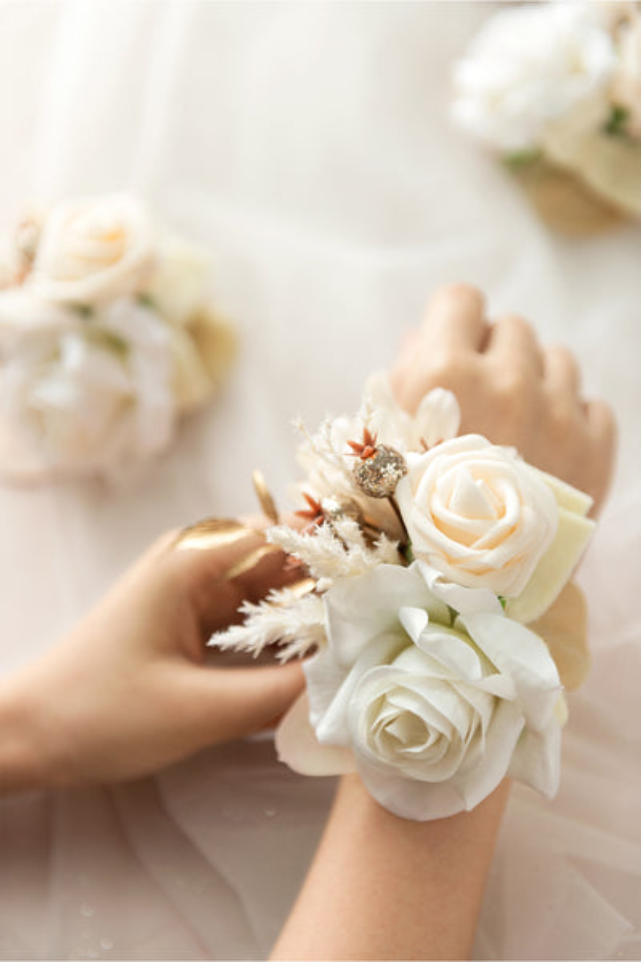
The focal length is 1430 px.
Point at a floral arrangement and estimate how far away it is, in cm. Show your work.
Pixel: (425, 610)
Edge pixels: (383, 375), (441, 815)
Size in the image = √((441 − 383)² + (815 − 375)²) = 444 px
Actual size ≈ 13.5 cm
Distance from the camera = focal length × actual size / size in the image = 1430 × 13.5 / 444 = 43.5 cm
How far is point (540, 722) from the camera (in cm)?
43.3
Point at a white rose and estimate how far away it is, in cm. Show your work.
Pixel: (423, 699)
Edge pixels: (305, 667), (558, 738)
Size in the image = √((558 − 305)² + (738 − 667)²) = 263 px
Actual size ≈ 8.0 cm
Distance from the camera = focal length × actual size / size in the image = 1430 × 8.0 / 263 = 43.5 cm
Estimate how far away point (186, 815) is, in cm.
58.3
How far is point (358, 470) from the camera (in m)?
0.444
